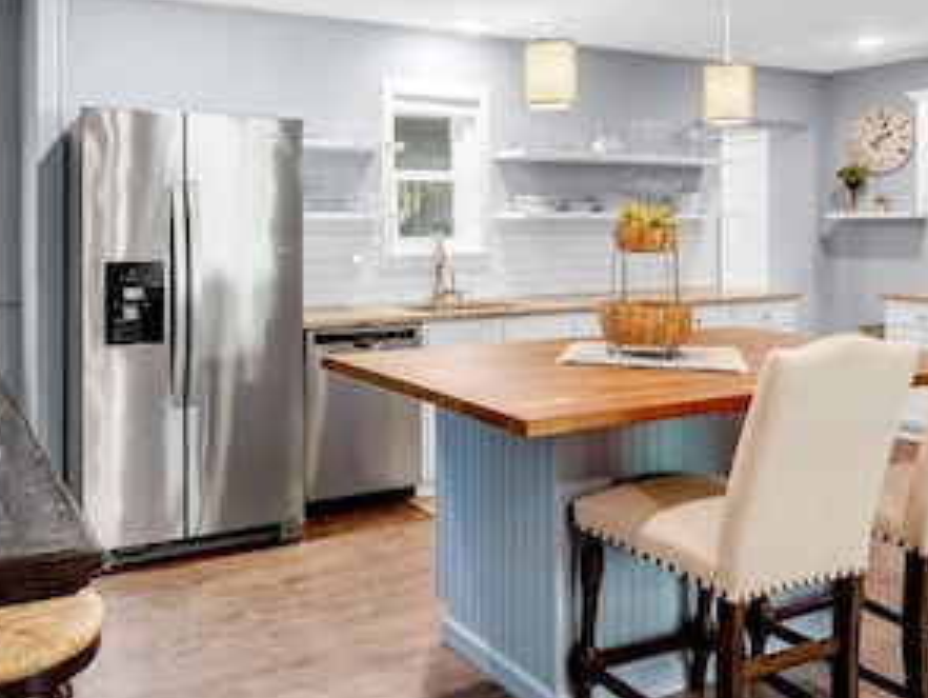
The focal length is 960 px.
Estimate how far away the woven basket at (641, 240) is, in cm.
292.4
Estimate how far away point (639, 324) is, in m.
2.91
